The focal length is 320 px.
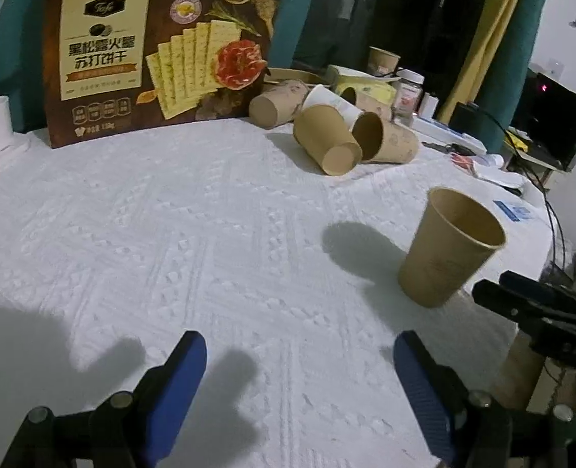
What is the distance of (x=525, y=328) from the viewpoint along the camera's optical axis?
0.153 metres

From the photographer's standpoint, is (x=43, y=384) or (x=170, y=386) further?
(x=43, y=384)

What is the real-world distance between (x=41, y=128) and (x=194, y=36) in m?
0.294

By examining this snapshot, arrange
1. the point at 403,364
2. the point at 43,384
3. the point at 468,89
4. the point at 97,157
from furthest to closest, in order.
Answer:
the point at 468,89 → the point at 97,157 → the point at 43,384 → the point at 403,364

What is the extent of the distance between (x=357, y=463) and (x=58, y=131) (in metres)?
0.462

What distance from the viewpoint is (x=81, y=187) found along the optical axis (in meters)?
0.273

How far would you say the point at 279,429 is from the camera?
0.150 metres

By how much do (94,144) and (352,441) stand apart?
421 mm

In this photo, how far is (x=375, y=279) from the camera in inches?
10.19

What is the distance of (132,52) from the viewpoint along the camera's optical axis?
31.4 centimetres

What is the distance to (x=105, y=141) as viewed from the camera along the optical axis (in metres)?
0.351

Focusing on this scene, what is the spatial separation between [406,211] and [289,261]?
181 millimetres

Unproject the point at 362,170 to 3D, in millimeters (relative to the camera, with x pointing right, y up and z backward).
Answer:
(99, 86, -411)

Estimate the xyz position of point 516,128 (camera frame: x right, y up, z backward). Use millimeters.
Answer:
(1279, 624, -1363)

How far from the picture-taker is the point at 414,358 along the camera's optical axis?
0.299 ft

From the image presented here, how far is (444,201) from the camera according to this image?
239 mm

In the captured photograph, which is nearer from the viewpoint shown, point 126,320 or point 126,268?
point 126,320

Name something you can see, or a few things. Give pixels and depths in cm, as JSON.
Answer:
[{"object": "large brown cracker box", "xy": [159, 52], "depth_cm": 33.5}, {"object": "round tabletop", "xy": [200, 231], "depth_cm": 26.0}]
